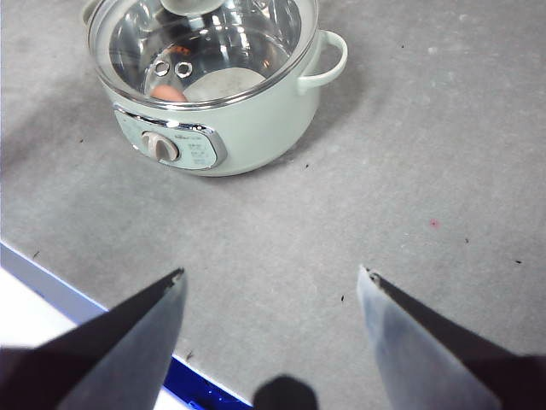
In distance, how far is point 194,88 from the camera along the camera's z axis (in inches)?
19.91

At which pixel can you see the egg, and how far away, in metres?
(168, 93), 0.430 metres

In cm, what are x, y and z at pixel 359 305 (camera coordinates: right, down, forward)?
(8.1, 10.3, 39.0)

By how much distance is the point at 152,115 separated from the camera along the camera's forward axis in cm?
36.1

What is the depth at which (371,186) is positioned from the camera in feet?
1.475

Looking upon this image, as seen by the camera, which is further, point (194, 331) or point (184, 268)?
point (184, 268)

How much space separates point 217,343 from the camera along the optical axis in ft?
1.254

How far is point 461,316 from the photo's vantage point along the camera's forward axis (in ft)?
1.238

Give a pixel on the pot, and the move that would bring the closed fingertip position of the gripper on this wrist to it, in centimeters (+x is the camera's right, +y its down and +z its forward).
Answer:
(246,127), offset (-3.2, -10.1, 24.5)

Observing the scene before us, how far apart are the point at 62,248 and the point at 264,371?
10.47 inches

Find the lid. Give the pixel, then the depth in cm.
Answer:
(204, 43), 48.5 cm

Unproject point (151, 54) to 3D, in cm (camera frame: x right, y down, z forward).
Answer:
(-15.3, -17.8, 46.1)

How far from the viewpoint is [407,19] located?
570 mm

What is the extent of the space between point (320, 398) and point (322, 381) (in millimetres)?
14

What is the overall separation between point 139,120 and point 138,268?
16.2 centimetres

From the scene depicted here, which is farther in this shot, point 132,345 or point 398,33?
point 398,33

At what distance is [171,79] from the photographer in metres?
0.487

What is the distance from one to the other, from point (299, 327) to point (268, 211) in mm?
134

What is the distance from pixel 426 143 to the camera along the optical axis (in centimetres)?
47.0

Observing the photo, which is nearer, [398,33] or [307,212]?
[307,212]
